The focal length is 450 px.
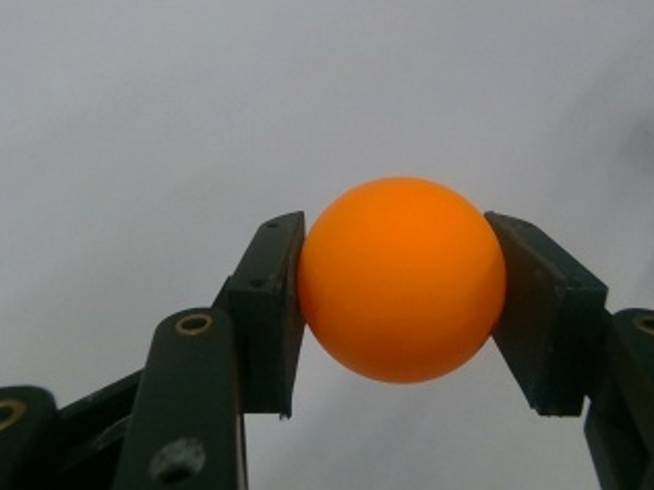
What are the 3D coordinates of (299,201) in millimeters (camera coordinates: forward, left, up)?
(237, 14, 23)

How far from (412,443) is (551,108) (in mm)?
229

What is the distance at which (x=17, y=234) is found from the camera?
21.2 cm

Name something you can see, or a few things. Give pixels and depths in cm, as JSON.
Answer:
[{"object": "ball", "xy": [402, 278], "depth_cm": 7.9}]

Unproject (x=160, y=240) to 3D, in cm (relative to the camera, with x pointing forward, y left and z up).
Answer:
(21.9, 8.0, 0.2)

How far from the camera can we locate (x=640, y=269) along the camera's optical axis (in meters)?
0.253

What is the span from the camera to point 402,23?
29.7 cm

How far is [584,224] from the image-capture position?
259mm

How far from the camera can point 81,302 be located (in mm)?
204

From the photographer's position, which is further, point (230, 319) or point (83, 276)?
point (83, 276)

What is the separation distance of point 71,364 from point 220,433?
0.174m

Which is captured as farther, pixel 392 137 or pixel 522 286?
pixel 392 137

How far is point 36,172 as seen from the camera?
8.81 inches

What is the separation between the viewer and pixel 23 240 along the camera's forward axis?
0.693 feet

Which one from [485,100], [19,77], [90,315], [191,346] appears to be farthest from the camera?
[485,100]

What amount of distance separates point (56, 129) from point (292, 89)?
0.125 metres

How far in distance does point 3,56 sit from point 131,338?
17.1 centimetres

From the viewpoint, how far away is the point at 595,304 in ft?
0.229
